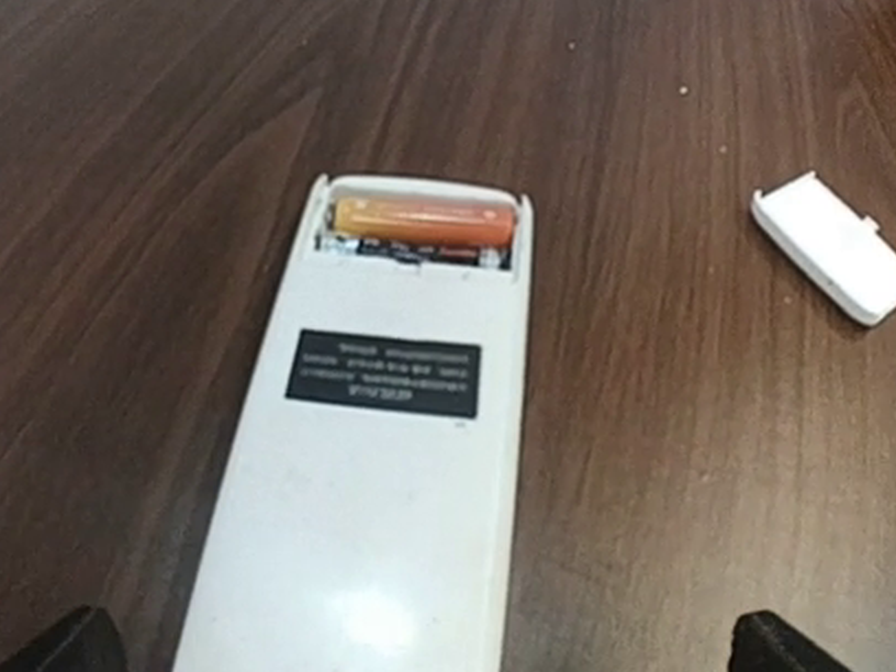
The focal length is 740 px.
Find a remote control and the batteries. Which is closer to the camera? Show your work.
Remote control: pixel (365, 543), depth ≈ 12.1 cm
Batteries: pixel (420, 216), depth ≈ 17.5 cm
Compare the depths: 12.1 < 17.5
Closer: remote control
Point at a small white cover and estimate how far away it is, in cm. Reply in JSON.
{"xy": [837, 247], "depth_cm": 18.4}
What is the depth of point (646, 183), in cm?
20.3
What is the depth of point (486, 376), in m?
0.142
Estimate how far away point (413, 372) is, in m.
0.143
